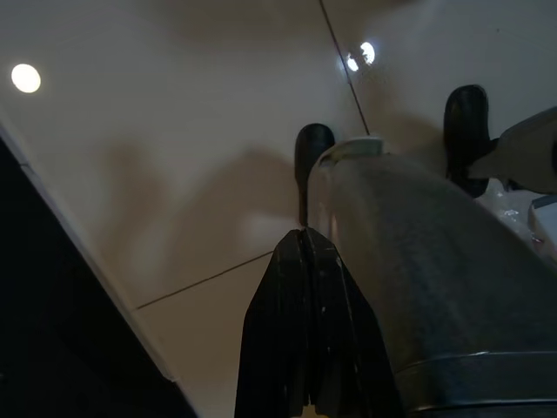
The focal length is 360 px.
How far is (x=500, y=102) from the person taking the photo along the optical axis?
578 mm

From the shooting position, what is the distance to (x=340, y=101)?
1.863 ft

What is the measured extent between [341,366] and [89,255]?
609 millimetres

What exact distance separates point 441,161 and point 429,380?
59.3cm

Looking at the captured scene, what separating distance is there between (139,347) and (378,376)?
2.160ft

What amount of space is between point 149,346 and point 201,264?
182mm

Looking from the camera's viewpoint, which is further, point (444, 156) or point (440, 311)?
point (444, 156)

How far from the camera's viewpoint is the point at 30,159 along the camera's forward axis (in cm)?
55.3

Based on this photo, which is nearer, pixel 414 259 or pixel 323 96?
pixel 414 259

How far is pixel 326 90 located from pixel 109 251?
45.2cm

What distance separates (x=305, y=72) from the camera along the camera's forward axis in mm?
555

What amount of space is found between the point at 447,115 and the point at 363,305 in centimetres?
59.1

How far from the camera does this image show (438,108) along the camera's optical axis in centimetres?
58.3

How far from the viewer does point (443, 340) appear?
0.090m

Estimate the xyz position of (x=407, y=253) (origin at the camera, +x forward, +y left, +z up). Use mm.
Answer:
(114, -41, -15)

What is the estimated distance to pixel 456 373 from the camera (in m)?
0.084

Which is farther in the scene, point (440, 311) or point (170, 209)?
point (170, 209)

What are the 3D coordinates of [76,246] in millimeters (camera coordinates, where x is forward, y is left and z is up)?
(589, 343, -65)

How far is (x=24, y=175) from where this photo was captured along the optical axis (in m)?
0.559

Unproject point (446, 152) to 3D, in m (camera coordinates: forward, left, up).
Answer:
(0.606, -0.284, 0.095)

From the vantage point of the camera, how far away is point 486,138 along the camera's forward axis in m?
0.562
